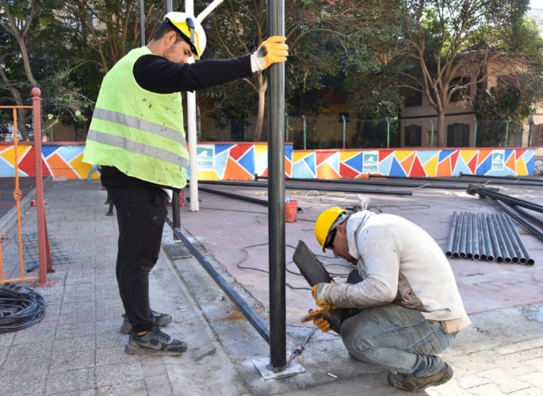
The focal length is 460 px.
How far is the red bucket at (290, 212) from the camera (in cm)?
789.8
